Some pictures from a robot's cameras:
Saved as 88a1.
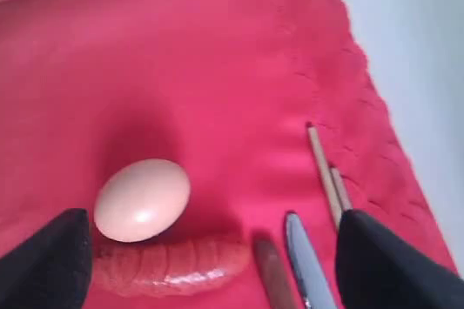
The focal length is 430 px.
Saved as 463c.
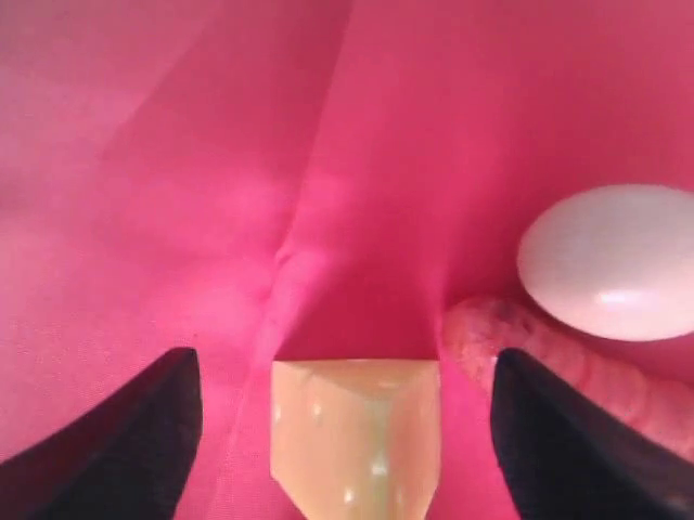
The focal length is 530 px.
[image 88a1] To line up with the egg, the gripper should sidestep left.
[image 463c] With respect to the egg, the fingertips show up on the left side of the frame.
